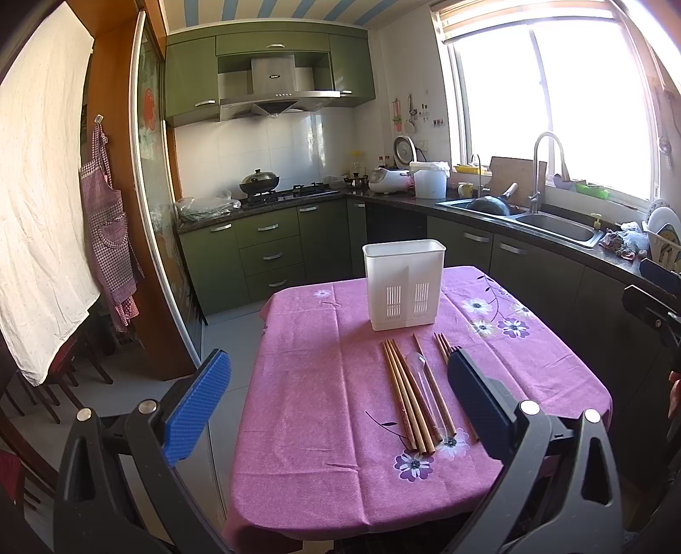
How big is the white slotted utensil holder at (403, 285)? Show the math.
Real span ~ 16.5 cm
Edges: (403, 241), (411, 326)
Apparent span = sqrt((411 - 403)**2 + (326 - 241)**2) = 85 px
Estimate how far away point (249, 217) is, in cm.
171.1
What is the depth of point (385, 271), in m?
0.440
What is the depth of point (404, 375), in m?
0.381
